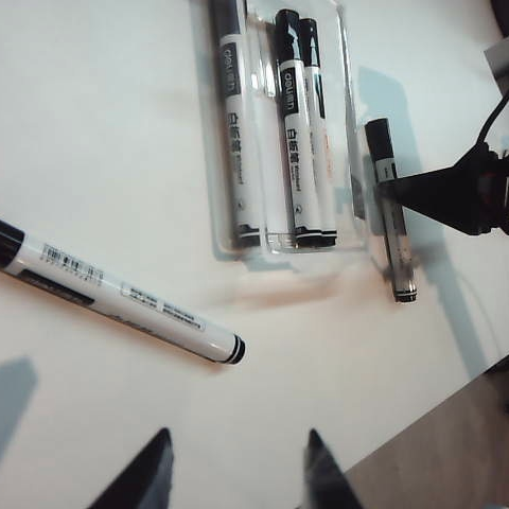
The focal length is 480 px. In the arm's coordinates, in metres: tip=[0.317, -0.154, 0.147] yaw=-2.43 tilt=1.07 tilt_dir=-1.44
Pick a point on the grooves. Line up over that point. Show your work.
Grooves: at (267, 159)
Spot straight below the gripper: (26, 427)
Error right in the picture ~ 0.091 m
Error up in the picture ~ 0.137 m
Picture right, in the arm's axes = (cos(yaw), sin(yaw)) = (cos(-2.43), sin(-2.43)) = (-0.757, -0.653)
Picture up, in the arm's axes = (-sin(yaw), cos(yaw)) = (0.653, -0.757)
Move = error right * picture right + error up * picture up = 0.091 * (-0.757, -0.653) + 0.137 * (0.653, -0.757) = (0.021, -0.163) m
Target = tip + move = (0.317, -0.154) + (0.021, -0.163) = (0.338, -0.317) m
Distance to move = sqrt(0.021**2 + (-0.163)**2) = 0.164 m
Lined up before moving (within 0.02 m)? 0.164 >= 0.02, so no
